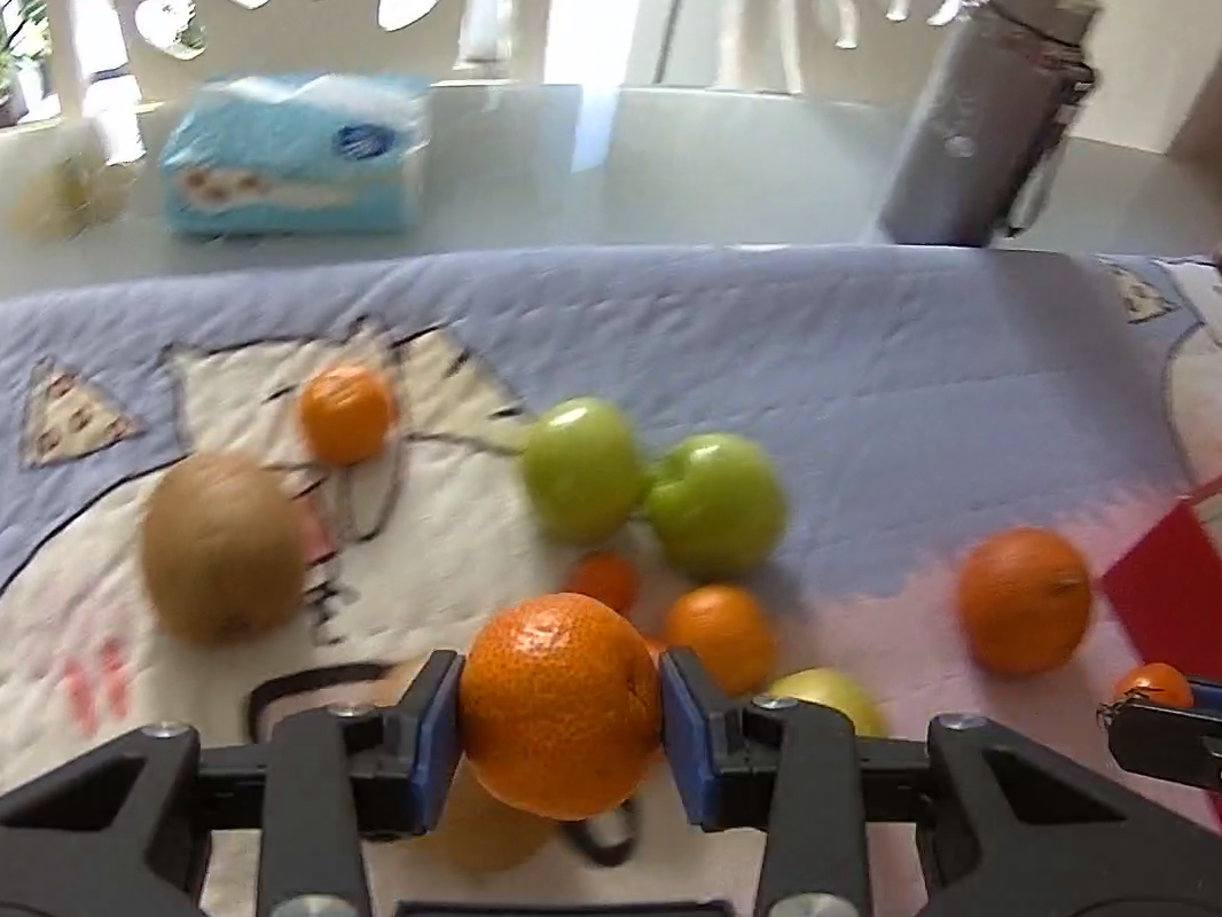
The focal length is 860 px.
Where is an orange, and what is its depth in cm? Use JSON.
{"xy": [555, 689], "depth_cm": 12.4}
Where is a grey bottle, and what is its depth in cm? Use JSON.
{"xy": [1007, 88], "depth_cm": 37.4}
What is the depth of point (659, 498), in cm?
29.1
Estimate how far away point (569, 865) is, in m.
0.243
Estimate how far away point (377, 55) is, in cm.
56.0
